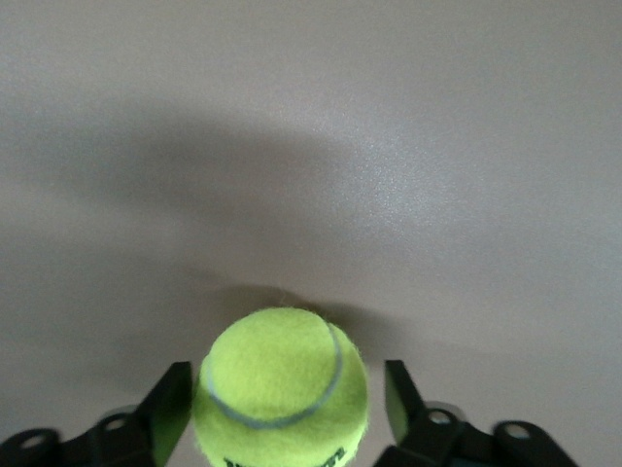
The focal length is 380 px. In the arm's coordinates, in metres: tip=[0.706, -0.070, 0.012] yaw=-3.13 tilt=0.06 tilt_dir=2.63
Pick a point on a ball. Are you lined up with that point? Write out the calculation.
Ball: pixel (283, 410)
Spot straight below the gripper: (288, 372)
Offset right in the image ≈ -0.002 m
Offset up in the image ≈ 0.012 m (measured parallel to the ground, though from here the point appears below the landing spot)
Image right, in the arm's axes = (cos(yaw), sin(yaw)) = (cos(-3.13), sin(-3.13)) = (-1.000, -0.012)
Image up, in the arm's axes = (-sin(yaw), cos(yaw)) = (0.012, -1.000)
Move = offset right * image right + offset up * image up = -0.002 * (-1.000, -0.012) + 0.012 * (0.012, -1.000) = (0.002, -0.012) m
New position = tip + move = (0.706, -0.070) + (0.002, -0.012) = (0.708, -0.082) m
Length of the move = sqrt(0.002^2 + (-0.012)^2) = 0.012 m
Lined up (within 0.02 m)? 0.012 < 0.02, so yes
